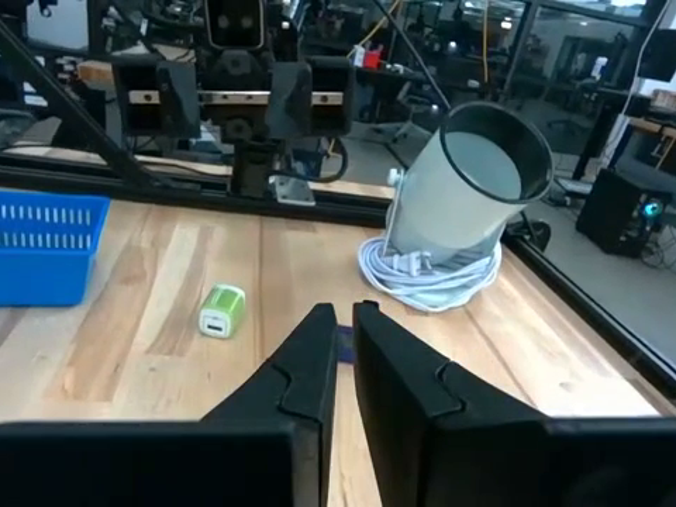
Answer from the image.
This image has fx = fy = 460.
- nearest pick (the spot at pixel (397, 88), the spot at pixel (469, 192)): The spot at pixel (469, 192).
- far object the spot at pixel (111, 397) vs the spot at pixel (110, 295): The spot at pixel (110, 295).
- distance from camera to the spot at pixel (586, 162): 387.5 cm.
